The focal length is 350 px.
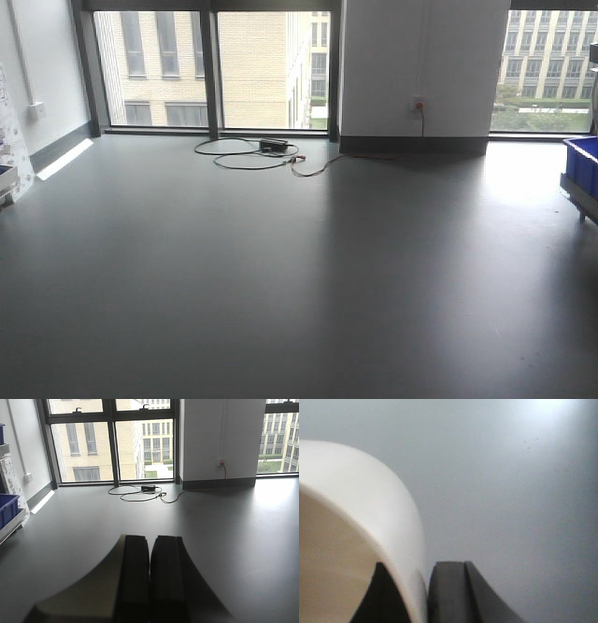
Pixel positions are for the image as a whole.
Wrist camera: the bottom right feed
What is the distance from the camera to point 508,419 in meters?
1.505

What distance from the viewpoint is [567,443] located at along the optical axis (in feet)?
4.664

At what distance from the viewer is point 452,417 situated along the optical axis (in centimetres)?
151.2

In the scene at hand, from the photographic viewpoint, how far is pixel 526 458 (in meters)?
1.383

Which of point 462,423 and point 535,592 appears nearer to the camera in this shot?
point 535,592

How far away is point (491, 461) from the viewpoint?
1.376m

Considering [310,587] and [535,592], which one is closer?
[310,587]

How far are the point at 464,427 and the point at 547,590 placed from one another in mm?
749

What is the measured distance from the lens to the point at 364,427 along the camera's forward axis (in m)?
1.441

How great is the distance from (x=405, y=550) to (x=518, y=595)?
104.0cm

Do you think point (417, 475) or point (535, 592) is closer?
point (535, 592)

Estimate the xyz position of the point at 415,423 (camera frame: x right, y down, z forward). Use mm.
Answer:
(-144, -381, 1490)

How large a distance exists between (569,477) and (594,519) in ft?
0.620

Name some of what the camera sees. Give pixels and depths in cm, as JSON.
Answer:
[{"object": "white bin", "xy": [331, 475], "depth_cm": 9.4}, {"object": "bare grey floor", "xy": [515, 475], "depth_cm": 133.8}]

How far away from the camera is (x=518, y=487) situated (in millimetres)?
1310

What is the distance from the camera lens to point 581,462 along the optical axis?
1.372 metres

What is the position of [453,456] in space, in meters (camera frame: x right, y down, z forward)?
(0.022, -0.220, 1.394)
